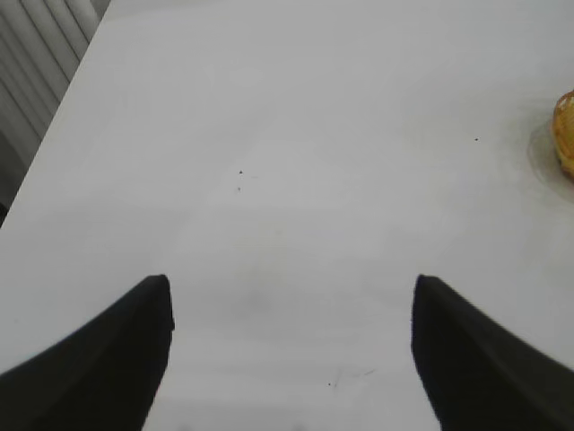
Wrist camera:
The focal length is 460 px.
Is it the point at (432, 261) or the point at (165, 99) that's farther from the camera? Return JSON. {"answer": "point at (165, 99)"}
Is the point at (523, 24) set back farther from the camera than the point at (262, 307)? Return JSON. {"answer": true}
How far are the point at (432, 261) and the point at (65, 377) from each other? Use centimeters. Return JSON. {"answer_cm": 35.6}
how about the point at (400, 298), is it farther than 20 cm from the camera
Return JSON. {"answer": true}
